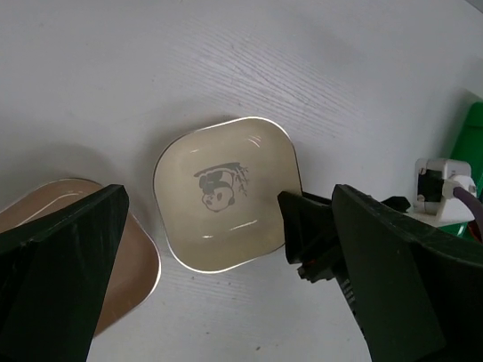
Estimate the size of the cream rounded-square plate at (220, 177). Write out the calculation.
Actual span: about 15.3 cm
Opposite edges: (161, 215), (298, 175)
Span in the image = sqrt((298 - 161)^2 + (215 - 175)^2) = 143 px
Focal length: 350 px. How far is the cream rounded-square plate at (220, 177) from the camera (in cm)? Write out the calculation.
Distance from the camera = focal length * actual span / span in the image = 350 * 15.3 / 143 = 37.4 cm
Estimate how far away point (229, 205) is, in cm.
37.0
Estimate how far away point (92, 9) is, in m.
0.300
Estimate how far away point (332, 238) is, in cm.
28.4
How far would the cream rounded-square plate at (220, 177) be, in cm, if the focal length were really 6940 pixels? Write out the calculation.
Distance from the camera = focal length * actual span / span in the image = 6940 * 15.3 / 143 = 742.5 cm
